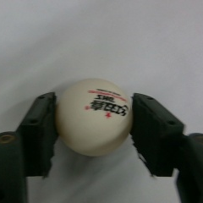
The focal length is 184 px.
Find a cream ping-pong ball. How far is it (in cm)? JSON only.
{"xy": [93, 116], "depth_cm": 7.3}
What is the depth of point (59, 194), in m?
0.106
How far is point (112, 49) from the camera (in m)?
0.121
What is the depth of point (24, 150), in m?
0.072
